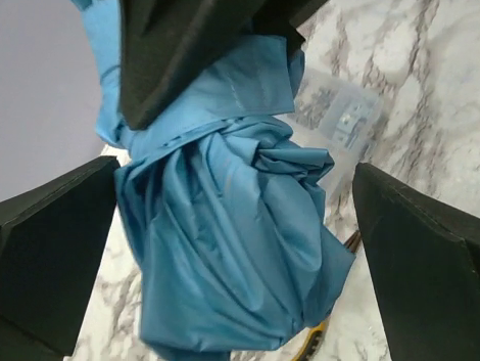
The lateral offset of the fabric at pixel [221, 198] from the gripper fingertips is 2 millimeters to the left.
